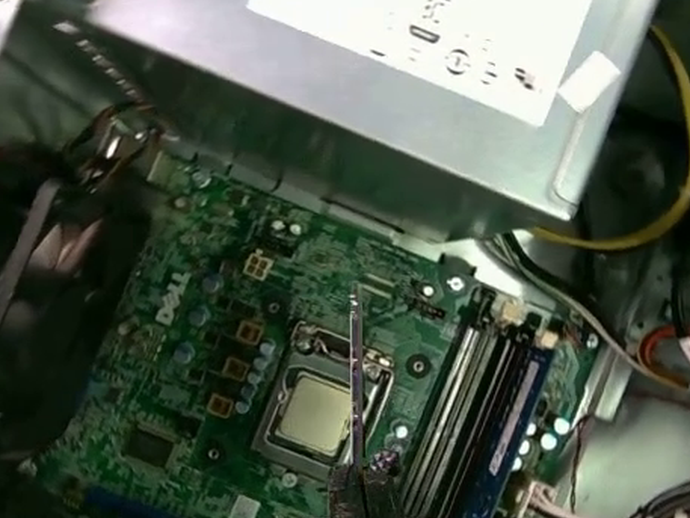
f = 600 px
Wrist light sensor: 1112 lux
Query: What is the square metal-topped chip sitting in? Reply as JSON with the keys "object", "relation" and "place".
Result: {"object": "processor", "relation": "in", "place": "socket on the motherboard"}
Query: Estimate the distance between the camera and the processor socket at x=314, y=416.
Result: 28.0 centimetres.
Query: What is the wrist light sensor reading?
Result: 1112 lux
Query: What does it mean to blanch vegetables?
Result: Boil briefly, then cool in ice water
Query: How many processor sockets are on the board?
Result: One
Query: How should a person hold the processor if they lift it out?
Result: Gently, by its edges
